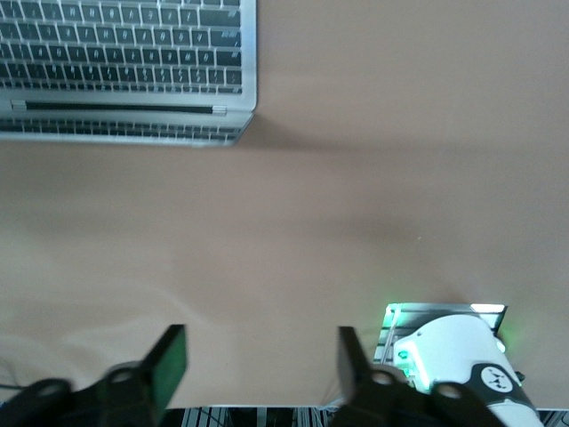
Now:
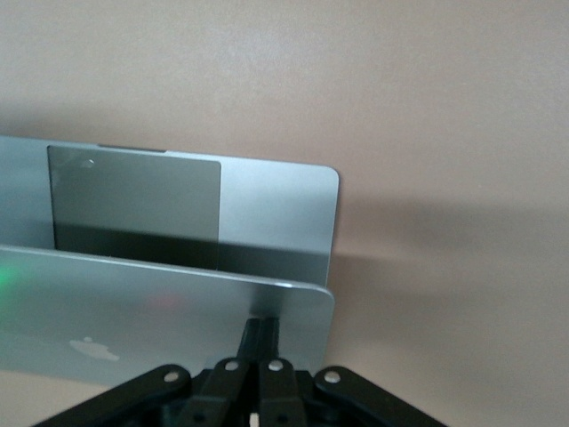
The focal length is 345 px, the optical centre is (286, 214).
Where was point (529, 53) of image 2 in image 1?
out of view
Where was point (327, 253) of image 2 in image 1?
out of view
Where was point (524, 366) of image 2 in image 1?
[405, 46]
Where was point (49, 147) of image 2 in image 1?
out of view
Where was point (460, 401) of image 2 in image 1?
[363, 84]
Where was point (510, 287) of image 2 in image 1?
out of view
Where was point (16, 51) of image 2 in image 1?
out of view
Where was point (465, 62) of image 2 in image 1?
out of view
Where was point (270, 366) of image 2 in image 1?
on the gripper
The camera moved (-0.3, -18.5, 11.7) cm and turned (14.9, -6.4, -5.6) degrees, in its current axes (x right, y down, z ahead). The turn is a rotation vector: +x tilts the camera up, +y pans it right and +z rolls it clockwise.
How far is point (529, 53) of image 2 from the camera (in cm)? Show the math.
Same point in image 1: out of view, so can't triangulate
Depth ≈ 21.6 cm
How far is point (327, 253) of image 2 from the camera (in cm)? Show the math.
Same point in image 1: out of view, so can't triangulate
Depth ≈ 25.2 cm
